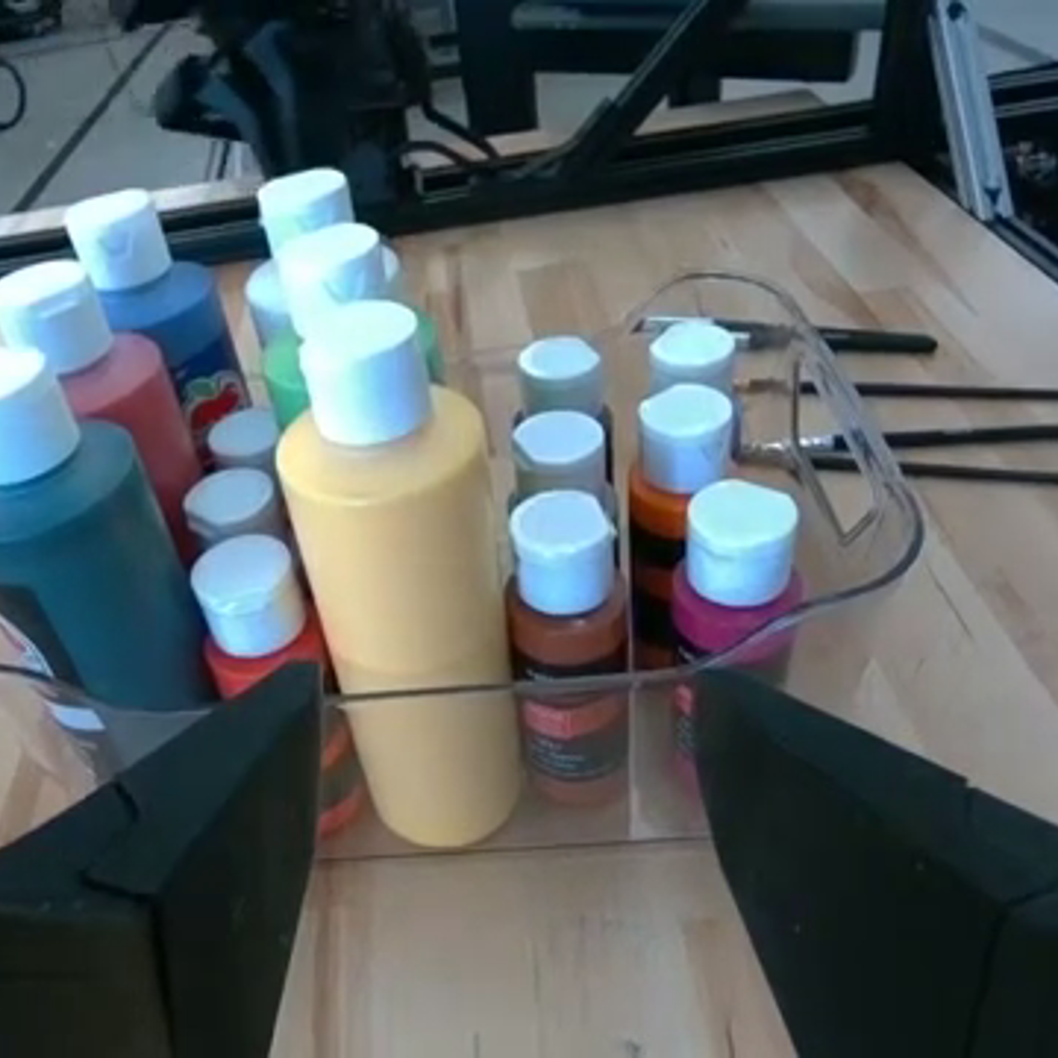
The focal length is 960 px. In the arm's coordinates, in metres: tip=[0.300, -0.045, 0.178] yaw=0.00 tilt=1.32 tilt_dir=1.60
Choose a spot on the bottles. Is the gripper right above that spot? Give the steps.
Bottles: pixel (354, 530)
Spot straight below the gripper: below the image
Gap right in the image ≈ -0.030 m
Gap up in the image ≈ 0.093 m
Image right, in the arm's axes = (cos(yaw), sin(yaw)) = (cos(0.00), sin(0.00)) = (1.000, 0.000)
Image up, in the arm's axes = (-sin(yaw), cos(yaw)) = (0.000, 1.000)
Move = gap right × image right + gap up × image up = -0.030 × (1.000, 0.000) + 0.093 × (0.000, 1.000) = (-0.030, 0.093) m
Target = tip + move = (0.300, -0.045) + (-0.030, 0.093) = (0.270, 0.048) m
Length of the move = √((-0.030)² + 0.093²) = 0.098 m
Lined up (within 0.02 m)? 0.098 ≥ 0.02, so no
